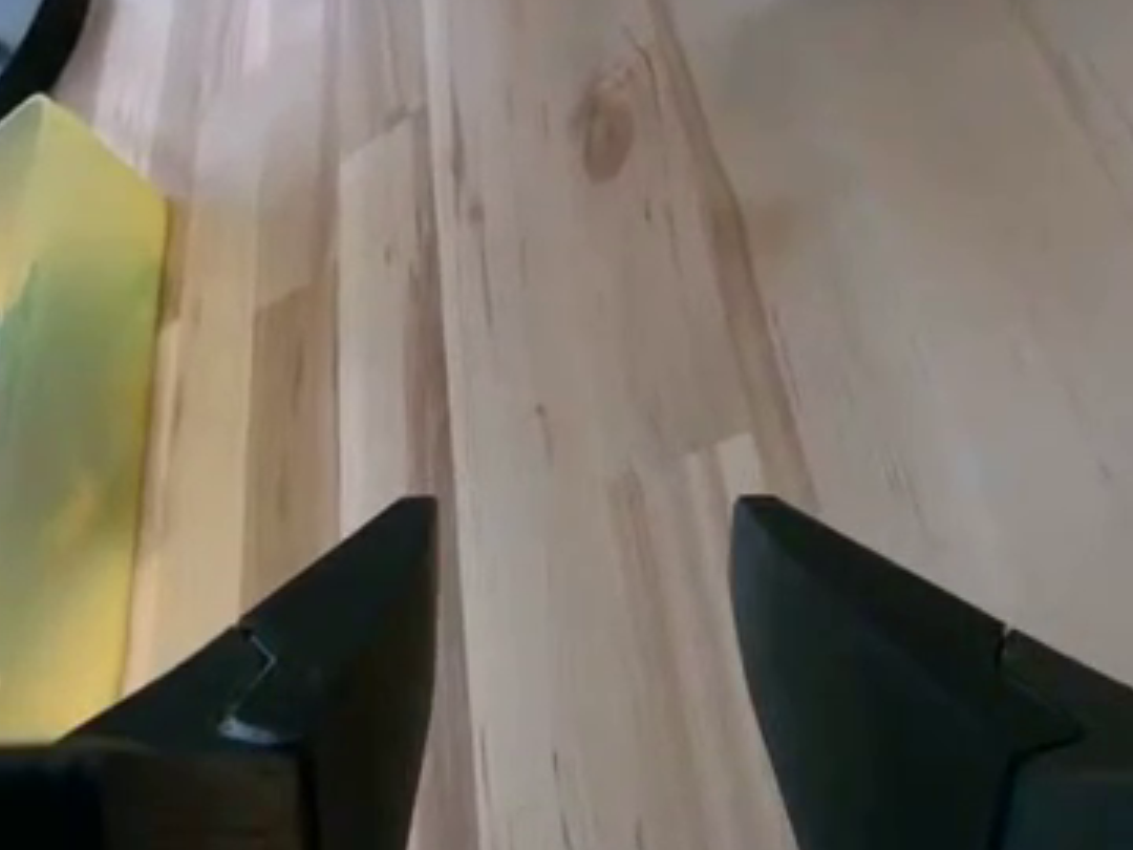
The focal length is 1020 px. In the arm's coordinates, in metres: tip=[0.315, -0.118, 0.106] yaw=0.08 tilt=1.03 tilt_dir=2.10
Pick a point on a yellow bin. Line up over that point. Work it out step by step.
Yellow bin: at (33, 234)
Where the gripper would land: (938, 736)
Error right in the image ≈ -0.268 m
Error up in the image ≈ 0.199 m
Image right, in the arm's axes = (cos(yaw), sin(yaw)) = (cos(0.08), sin(0.08)) = (0.997, 0.080)
Image up, in the arm's axes = (-sin(yaw), cos(yaw)) = (-0.080, 0.997)
Move = error right · image right + error up · image up = -0.268 · (0.997, 0.080) + 0.199 · (-0.080, 0.997) = (-0.283, 0.177) m
New position = tip + move = (0.315, -0.118) + (-0.283, 0.177) = (0.032, 0.059) m
Length of the move = √((-0.283)² + 0.177²) = 0.334 m
Lined up before the move (within 0.02 m)? 0.334 ≥ 0.02, so no
